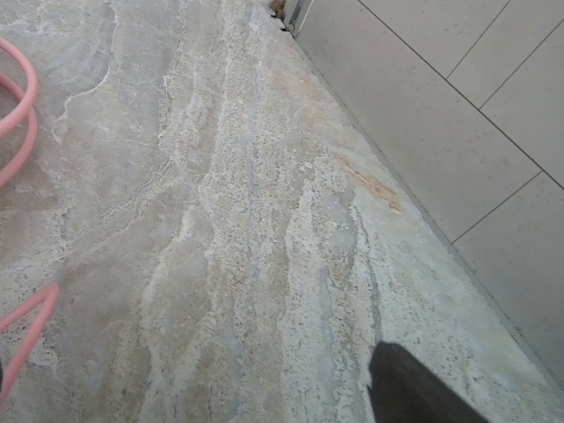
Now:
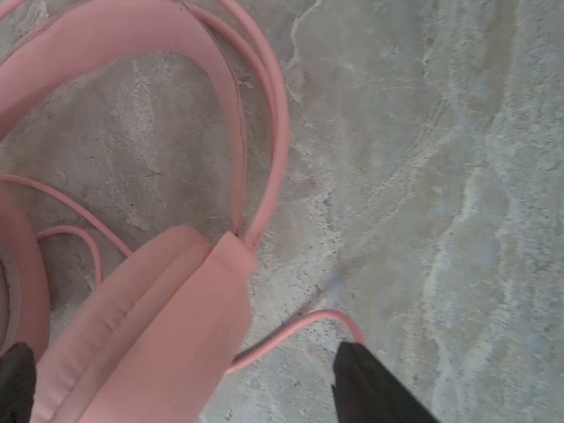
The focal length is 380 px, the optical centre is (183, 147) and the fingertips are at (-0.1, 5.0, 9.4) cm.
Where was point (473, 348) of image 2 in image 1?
[183, 354]
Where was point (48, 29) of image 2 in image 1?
out of view
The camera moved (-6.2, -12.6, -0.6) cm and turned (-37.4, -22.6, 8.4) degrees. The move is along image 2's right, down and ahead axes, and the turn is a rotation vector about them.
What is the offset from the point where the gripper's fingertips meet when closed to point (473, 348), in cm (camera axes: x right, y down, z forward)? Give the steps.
In image 1: (183, 354)
Lens distortion: small
With the camera's turn undone = (183, 354) rotated by (37.4, 22.6, -8.4) degrees = (349, 78)
Parallax in y = 78 - 348 = -270 px
Pixels from centre = 78 - 147 = -69 px
Depth = (focal length * move down - pixels from centre * move ahead) / parallax = (380 * (-12.6) - (-69) * (-0.6)) / (-270) = (-4788 - 41.4) / (-270) = -4829.4 / (-270) = 17.9 cm
Right of the camera ≈ 13.7 cm
Down from the camera ≈ 8.8 cm
Offset = (right, down, depth) - fingertips = (13.7, 8.8, 17.9) - (-0.1, 5.0, 9.4) = (13.8, 3.8, 8.5) cm
Is that point where the fingertips would close? no
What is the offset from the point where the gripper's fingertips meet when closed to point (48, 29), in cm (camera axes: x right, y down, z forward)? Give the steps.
In image 1: out of view, so can't triangulate
Depth ≈ 18.5 cm
Right of the camera ≈ -6.6 cm
Down from the camera ≈ -5.4 cm
Offset = (right, down, depth) - fingertips = (-6.6, -5.4, 18.5) - (-0.1, 5.0, 9.4) = (-6.5, -10.4, 9.1) cm
Is that point where the fingertips would close? no
